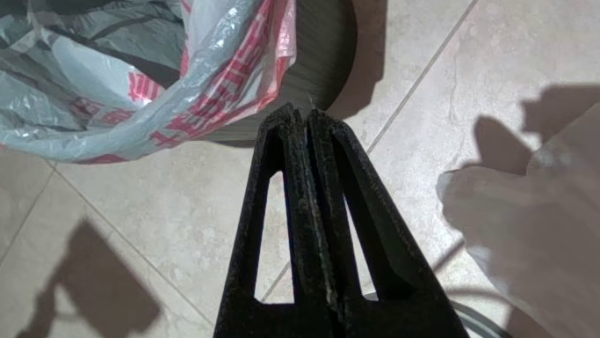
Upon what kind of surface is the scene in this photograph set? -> A light tiled floor
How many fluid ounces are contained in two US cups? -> 16 US fluid ounces
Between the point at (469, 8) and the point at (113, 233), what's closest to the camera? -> The point at (469, 8)
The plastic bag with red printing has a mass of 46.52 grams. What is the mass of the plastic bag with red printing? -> The plastic bag with red printing has a mass of 46.52 grams.
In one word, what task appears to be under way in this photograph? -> Disposal
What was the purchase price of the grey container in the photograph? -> The purchase price of the grey container cannot be determined from the photograph.
